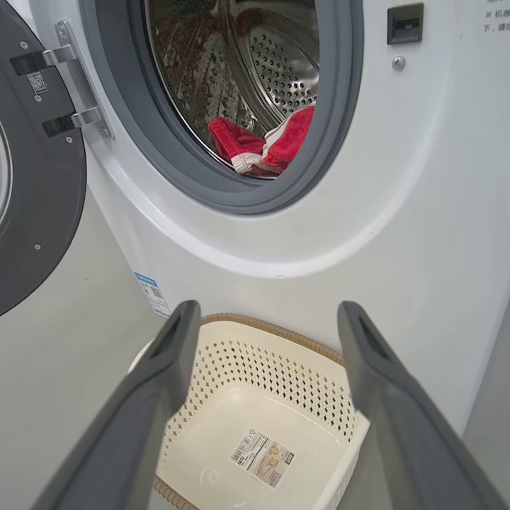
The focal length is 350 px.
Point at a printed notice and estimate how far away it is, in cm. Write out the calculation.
Pixel: (262, 455)
Opposite edges: (239, 442), (285, 471)
Apparent size = √((285 − 239)² + (471 − 442)²) = 54 px
Actual size ≈ 7.9 cm
Distance from the camera = focal length × actual size / apparent size = 350 × 7.9 / 54 = 51.2 cm
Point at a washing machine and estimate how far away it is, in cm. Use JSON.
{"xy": [32, 206], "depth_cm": 45.3}
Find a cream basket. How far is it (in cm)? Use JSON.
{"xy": [268, 390], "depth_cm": 56.5}
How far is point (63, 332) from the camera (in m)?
0.824
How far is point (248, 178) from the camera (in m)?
0.473
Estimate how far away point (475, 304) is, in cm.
29.2
